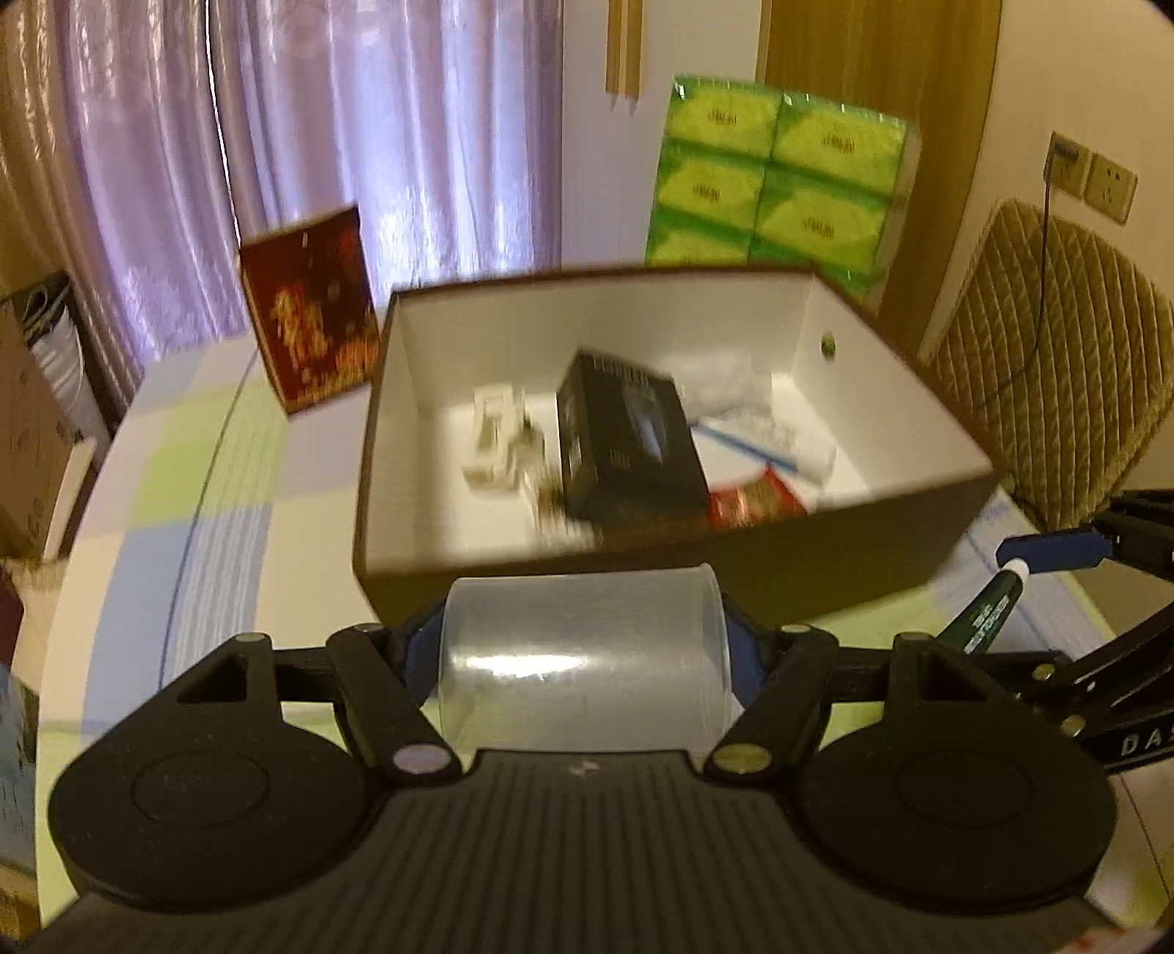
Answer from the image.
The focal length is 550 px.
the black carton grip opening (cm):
8.9
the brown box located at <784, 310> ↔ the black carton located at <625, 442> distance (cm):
21.8
